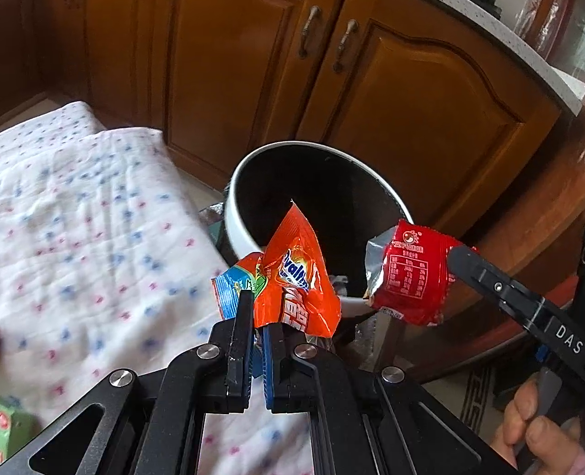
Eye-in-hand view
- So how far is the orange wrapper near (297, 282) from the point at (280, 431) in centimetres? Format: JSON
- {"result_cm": 12.0}
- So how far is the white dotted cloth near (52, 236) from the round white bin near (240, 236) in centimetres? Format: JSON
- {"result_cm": 17.1}
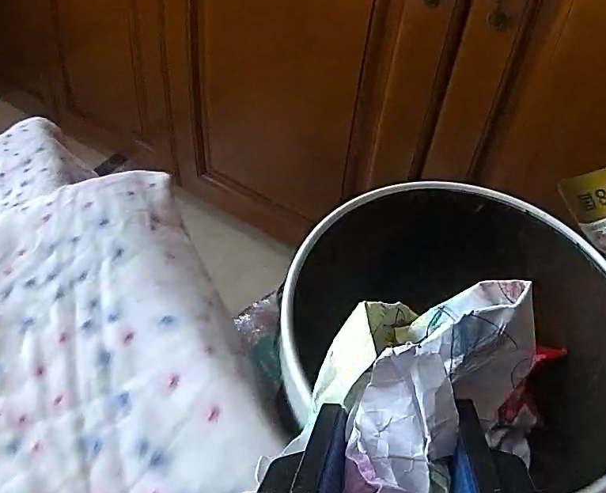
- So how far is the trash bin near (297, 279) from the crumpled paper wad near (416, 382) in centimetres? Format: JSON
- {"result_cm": 13.7}
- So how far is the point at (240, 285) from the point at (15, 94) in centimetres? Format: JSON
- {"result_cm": 99.1}
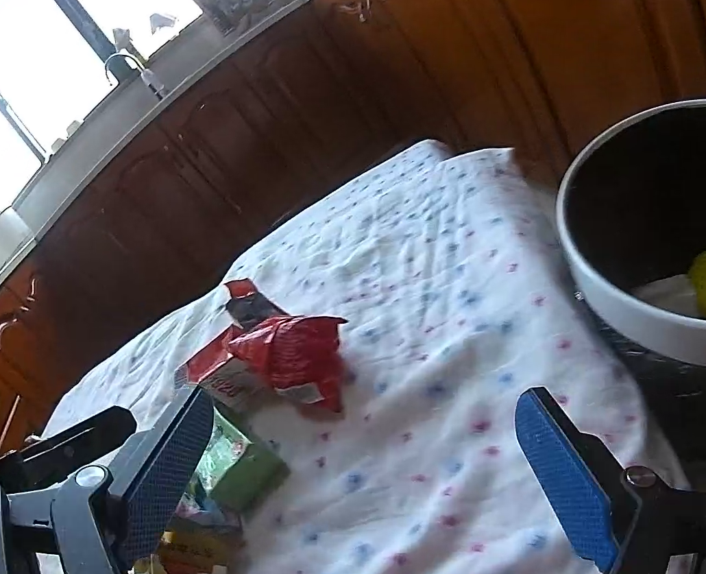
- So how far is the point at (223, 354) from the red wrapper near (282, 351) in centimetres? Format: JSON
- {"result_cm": 6.4}
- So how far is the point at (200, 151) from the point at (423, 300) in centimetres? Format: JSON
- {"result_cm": 142.1}
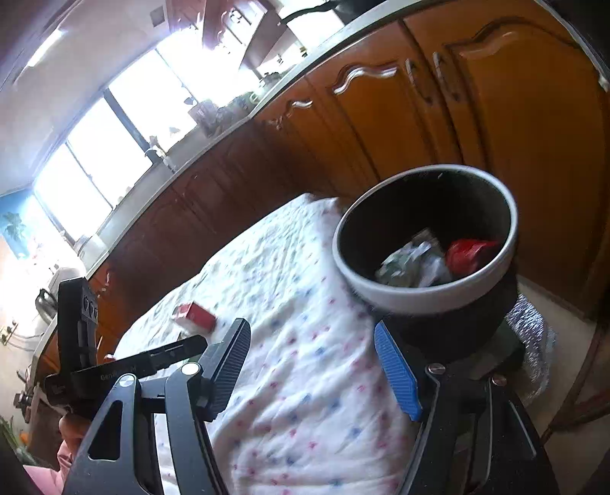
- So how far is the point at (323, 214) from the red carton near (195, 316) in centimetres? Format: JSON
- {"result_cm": 26.8}
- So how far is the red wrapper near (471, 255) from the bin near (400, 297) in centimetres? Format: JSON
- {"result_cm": 14.1}
